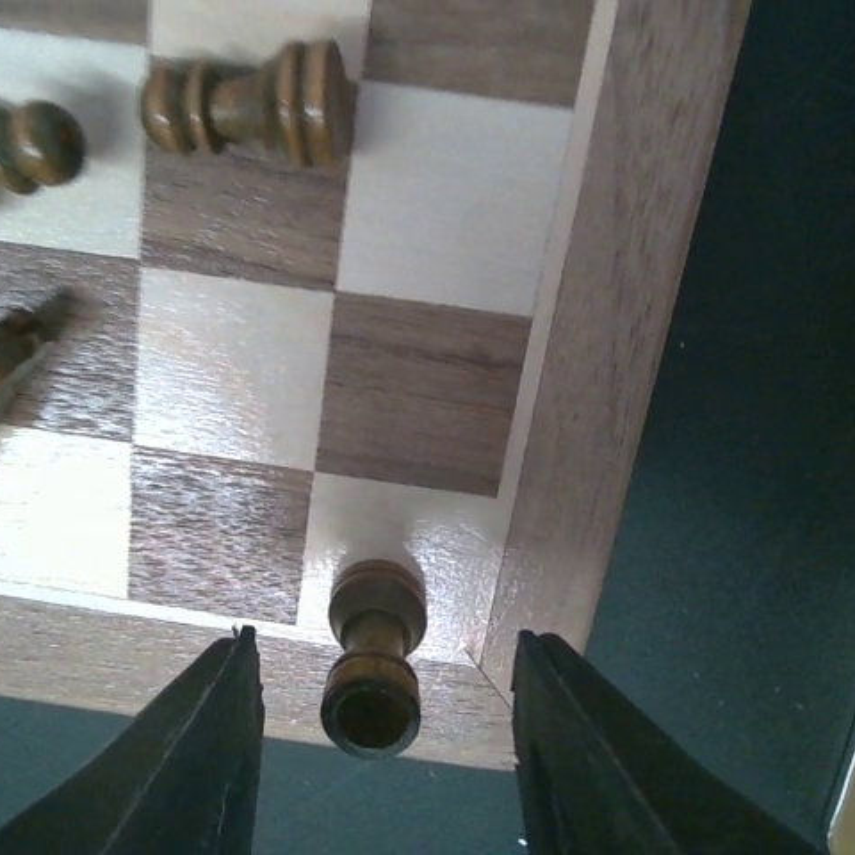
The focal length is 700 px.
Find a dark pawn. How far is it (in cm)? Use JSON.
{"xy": [289, 105], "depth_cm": 8.8}
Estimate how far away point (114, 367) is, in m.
0.112
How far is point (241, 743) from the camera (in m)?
0.082
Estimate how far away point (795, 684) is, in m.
0.151
